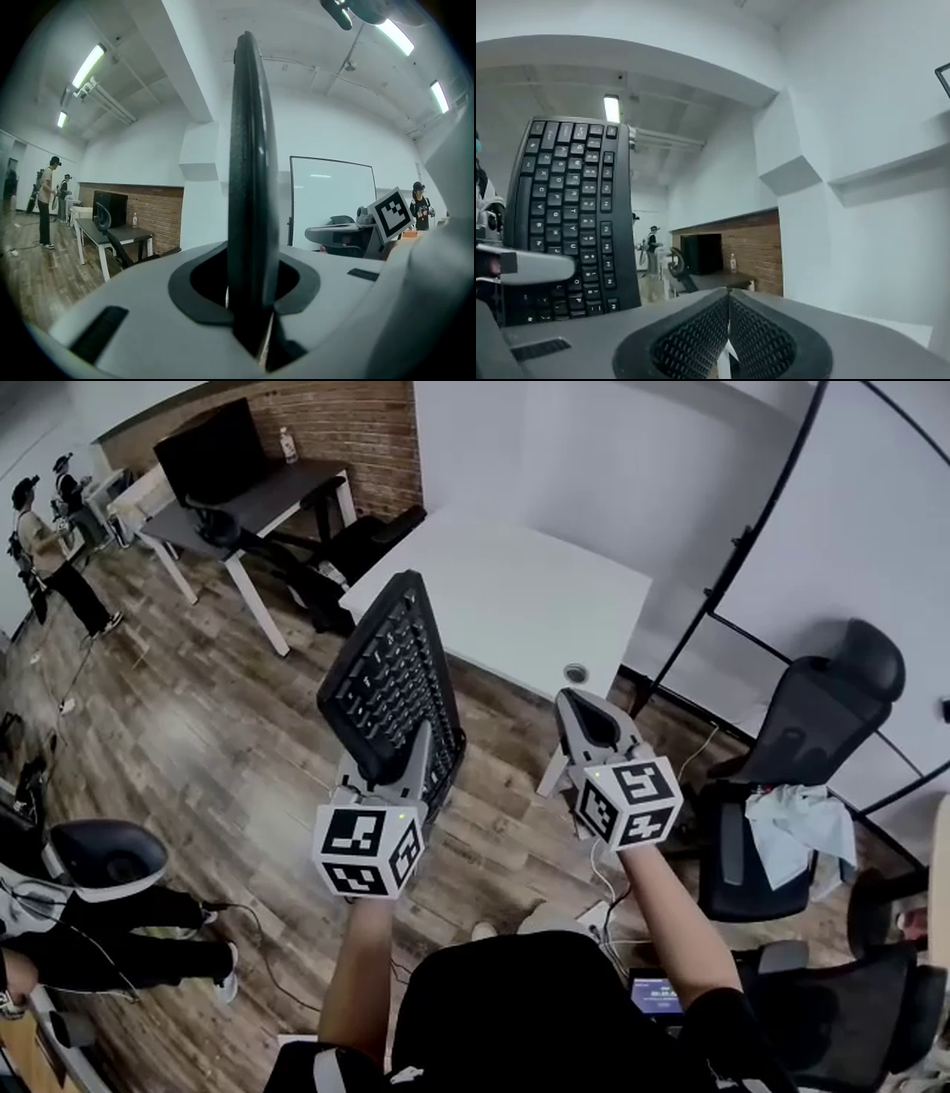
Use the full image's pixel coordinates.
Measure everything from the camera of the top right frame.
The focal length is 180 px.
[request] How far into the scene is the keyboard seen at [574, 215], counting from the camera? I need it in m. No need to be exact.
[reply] 0.18 m
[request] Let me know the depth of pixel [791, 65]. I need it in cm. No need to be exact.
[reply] 122 cm
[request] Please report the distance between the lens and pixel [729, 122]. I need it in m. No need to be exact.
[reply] 2.26 m
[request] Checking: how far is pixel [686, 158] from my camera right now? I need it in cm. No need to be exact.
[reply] 417 cm
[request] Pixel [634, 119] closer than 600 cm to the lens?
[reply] Yes
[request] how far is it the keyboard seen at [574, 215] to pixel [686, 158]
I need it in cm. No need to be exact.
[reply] 408 cm
